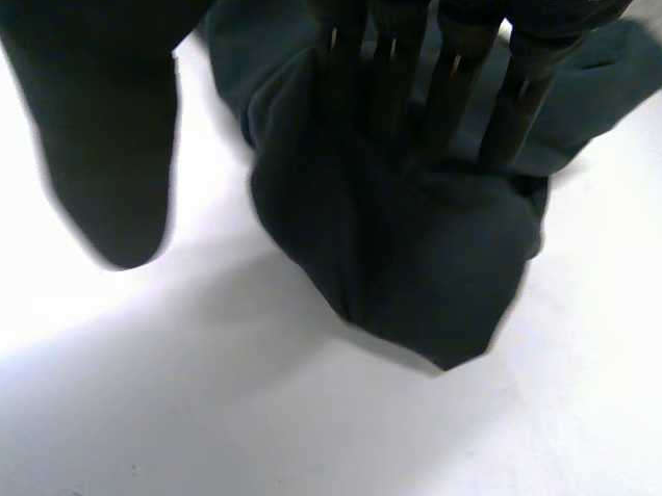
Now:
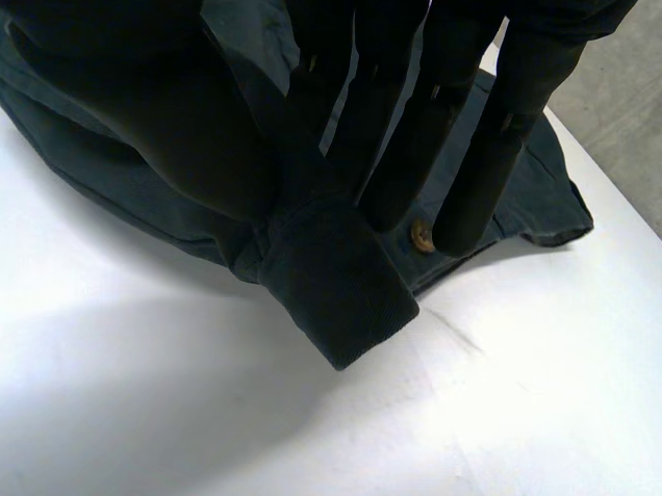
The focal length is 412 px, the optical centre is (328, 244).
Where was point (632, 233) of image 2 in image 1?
out of view
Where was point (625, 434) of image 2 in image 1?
[653, 343]
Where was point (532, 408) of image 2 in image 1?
[569, 327]
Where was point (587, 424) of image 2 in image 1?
[619, 337]
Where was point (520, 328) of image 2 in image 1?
[559, 254]
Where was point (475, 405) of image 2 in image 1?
[518, 328]
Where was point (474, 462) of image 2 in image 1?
[518, 376]
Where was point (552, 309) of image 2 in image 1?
[589, 233]
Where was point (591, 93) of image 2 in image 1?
out of view
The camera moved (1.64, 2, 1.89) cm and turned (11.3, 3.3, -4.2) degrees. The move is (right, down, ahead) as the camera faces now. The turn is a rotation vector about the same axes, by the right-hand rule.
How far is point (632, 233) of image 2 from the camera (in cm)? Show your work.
Match in image 1: out of view, so can't triangulate
Estimated depth: about 51.1 cm
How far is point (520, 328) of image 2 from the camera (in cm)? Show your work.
Match in image 1: (559, 254)
Lens distortion: small
Corrected for the turn = (559, 254) rotated by (-11.3, -3.3, 4.2) degrees = (530, 351)
Parallax in y = 351 - 328 = 23 px
Pixels from centre = 351 - 244 = 107 px
Depth = (focal length * move down - pixels from centre * move ahead) / parallax = (412 * 2 - 107 * 1.89) / 23 = (824 - 202.23) / 23 = 621.77 / 23 = 27.0 cm
